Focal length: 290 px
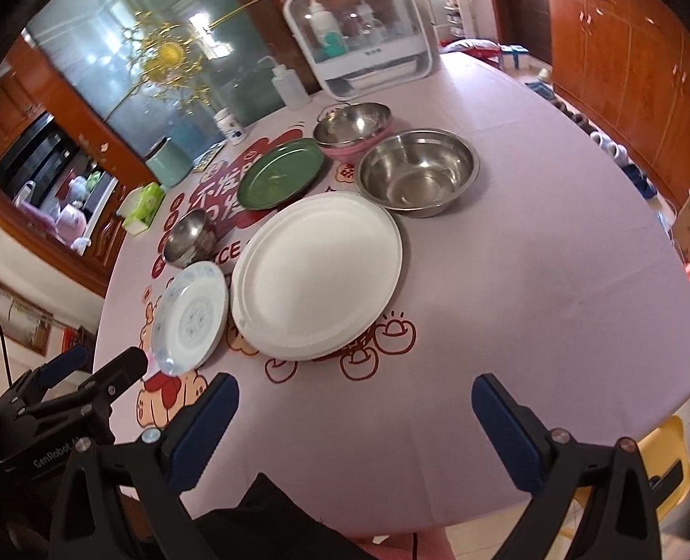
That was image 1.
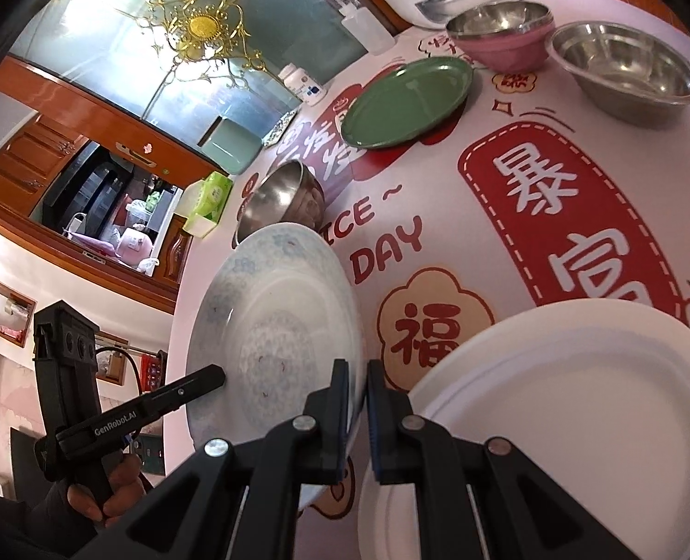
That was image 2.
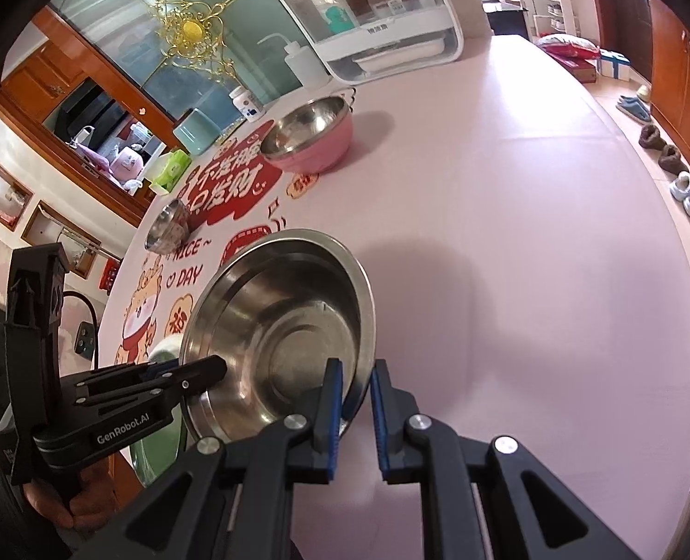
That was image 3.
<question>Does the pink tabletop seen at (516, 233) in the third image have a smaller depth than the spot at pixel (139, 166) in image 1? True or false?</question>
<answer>true</answer>
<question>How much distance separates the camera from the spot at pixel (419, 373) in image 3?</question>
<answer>18.3 centimeters</answer>
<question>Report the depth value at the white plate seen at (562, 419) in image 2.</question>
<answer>9.8 centimeters</answer>
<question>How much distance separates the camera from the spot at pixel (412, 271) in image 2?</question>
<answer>19.8 centimeters</answer>
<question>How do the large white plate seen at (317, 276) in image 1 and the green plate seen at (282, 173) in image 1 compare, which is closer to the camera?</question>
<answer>the large white plate</answer>
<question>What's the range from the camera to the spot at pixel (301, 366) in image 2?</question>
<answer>14.8 centimeters</answer>
